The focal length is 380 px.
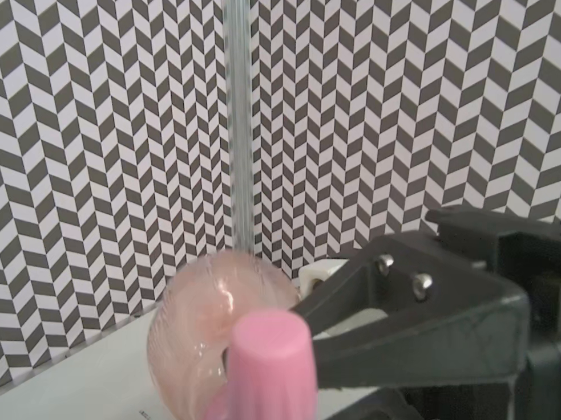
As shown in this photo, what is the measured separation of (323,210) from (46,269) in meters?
0.436

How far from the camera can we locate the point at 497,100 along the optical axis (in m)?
0.480

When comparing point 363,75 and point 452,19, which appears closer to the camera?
point 452,19

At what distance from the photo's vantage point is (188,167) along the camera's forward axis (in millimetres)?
665

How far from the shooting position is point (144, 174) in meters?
0.590

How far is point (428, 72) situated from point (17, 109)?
1.662 feet

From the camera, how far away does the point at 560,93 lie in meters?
0.448

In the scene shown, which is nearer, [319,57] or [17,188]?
[17,188]

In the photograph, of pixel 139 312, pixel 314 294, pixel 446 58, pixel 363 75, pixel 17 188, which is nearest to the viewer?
pixel 314 294

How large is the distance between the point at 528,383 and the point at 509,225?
0.042 m

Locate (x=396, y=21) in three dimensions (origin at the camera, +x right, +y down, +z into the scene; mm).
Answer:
(144, -226, 516)

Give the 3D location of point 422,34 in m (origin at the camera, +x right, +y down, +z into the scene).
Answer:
(0.171, -0.204, 0.503)

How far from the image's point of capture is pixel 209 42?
64.3cm

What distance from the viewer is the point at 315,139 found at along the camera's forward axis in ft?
2.095

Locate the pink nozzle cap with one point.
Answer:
[270,366]

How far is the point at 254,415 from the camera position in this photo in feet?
0.220

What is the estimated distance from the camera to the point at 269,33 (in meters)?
0.630

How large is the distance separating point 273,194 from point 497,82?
0.372m
